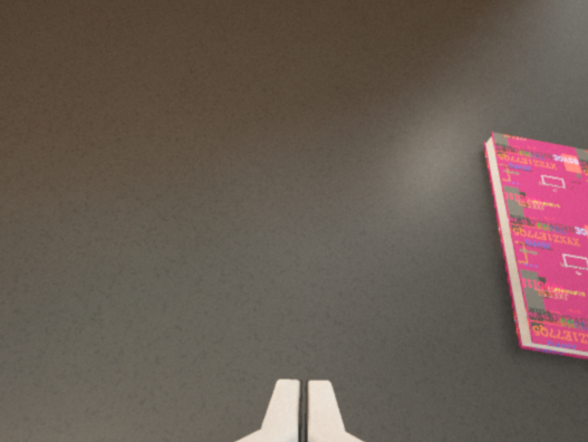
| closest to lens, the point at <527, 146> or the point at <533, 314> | point at <533, 314> |
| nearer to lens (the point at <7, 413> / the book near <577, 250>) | point at <7, 413> |
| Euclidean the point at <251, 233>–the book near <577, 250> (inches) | 9.7 |
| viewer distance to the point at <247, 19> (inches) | 16.9 |
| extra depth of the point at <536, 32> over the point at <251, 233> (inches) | 8.1 |
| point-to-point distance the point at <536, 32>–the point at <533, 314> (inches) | 15.8 |
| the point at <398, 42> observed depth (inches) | 17.3 |
